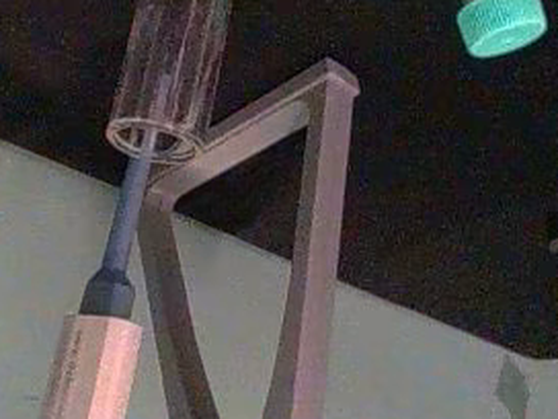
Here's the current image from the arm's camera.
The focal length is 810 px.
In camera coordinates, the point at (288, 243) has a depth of 60cm.
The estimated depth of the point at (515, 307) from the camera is 74cm.
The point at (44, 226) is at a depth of 46cm.
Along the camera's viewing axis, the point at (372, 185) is 53cm out.
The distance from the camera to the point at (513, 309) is 74cm.
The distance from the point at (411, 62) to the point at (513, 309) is 39cm.
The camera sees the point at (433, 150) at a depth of 50cm.
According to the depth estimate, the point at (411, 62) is 42cm from the camera.
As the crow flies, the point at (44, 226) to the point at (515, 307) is 45cm.
